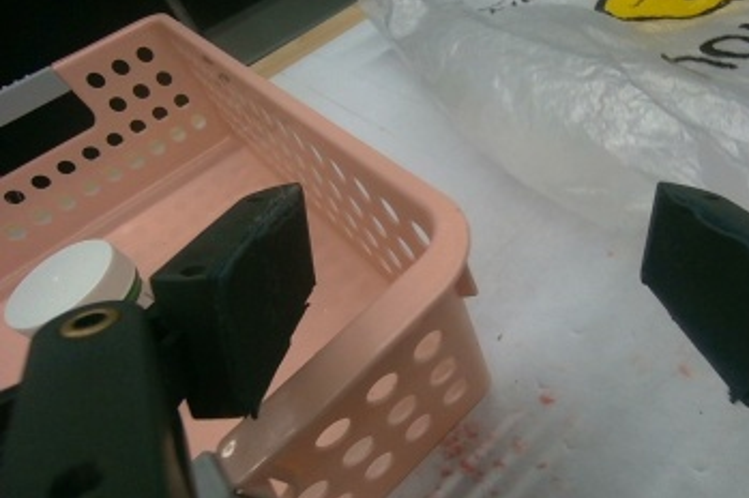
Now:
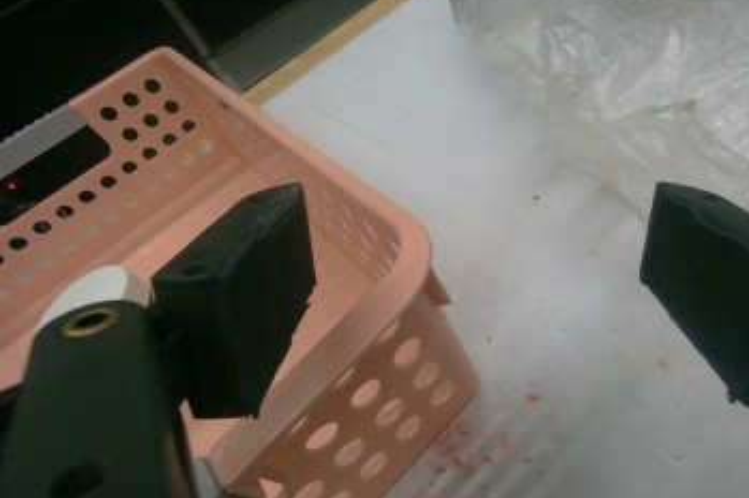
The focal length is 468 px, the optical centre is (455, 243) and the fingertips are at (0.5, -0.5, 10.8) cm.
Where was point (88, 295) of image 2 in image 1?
[66, 271]
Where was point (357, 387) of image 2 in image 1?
[375, 381]
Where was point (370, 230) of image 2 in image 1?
[388, 211]
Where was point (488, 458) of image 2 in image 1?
[498, 462]
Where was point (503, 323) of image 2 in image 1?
[514, 321]
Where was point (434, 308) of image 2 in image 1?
[459, 299]
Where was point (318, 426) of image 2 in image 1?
[331, 421]
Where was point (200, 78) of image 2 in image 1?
[201, 47]
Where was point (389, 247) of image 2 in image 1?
[411, 231]
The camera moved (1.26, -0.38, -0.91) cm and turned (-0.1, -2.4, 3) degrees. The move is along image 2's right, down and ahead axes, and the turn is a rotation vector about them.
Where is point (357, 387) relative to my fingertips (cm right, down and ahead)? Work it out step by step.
Match in image 1: (375, 381)
Lens distortion: small
Without the rotation = (375, 381) rotated by (0.1, 2.4, -3) degrees = (402, 383)
Disparity in x = 402 − 357 = 45 px
Pixels from centre = 402 − 455 = -53 px
Depth = (focal length × move right − pixels from centre × move ahead) / disparity = (468 × 1.26 − (-53) × (-0.91)) / 45 = (589.68 − 48.23) / 45 = 541.45 / 45 = 12.0 cm
Right of the camera = (x − centre x) × depth / focal length = (357 − 455) × 12.0 / 468 = -2.5 cm
Down from the camera = (y − centre y) × depth / focal length = (387 − 243) × 12.0 / 468 = 3.7 cm
Offset = (right, down, depth) − fingertips = (-2.5, 3.7, 12.0) − (0.5, -0.5, 10.8) = (-3.0, 4.2, 1.2) cm
Between the fingers? no
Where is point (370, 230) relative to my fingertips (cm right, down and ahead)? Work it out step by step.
Match in image 1: (388, 211)
Lens distortion: small
Without the rotation = (388, 211) rotated by (0.1, 2.4, -3) degrees = (406, 213)
Disparity in x = 406 − 370 = 36 px
Pixels from centre = 406 − 455 = -49 px
Depth = (focal length × move right − pixels from centre × move ahead) / disparity = (468 × 1.26 − (-49) × (-0.91)) / 36 = (589.68 − 44.59) / 36 = 545.09 / 36 = 15.1 cm
Right of the camera = (x − centre x) × depth / focal length = (370 − 455) × 15.1 / 468 = -2.7 cm
Down from the camera = (y − centre y) × depth / focal length = (230 − 243) × 15.1 / 468 = -0.4 cm
Offset = (right, down, depth) − fingertips = (-2.7, -0.4, 15.1) − (0.5, -0.5, 10.8) = (-3.2, 0.1, 4.3) cm
Between the fingers? no
